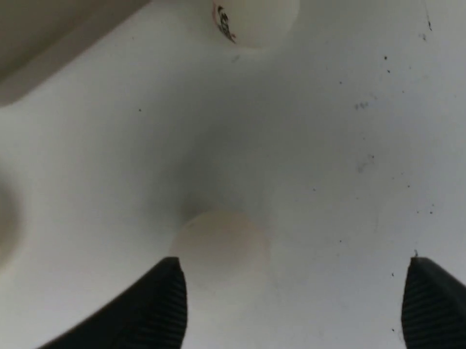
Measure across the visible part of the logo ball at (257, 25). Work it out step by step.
Actual size ≈ 3.4 cm
Endpoints: (214, 25), (292, 25)
Apparent size = 292 − 214 = 78 px
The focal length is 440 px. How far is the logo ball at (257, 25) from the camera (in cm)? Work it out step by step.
Depth = focal length × actual size ÷ apparent size = 440 × 3.4 ÷ 78 = 19.2 cm
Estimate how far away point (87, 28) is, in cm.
18.9
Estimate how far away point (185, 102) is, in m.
0.199
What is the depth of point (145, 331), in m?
0.087
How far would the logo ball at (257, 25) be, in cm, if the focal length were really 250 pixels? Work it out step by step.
Depth = focal length × actual size ÷ apparent size = 250 × 3.4 ÷ 78 = 10.9 cm
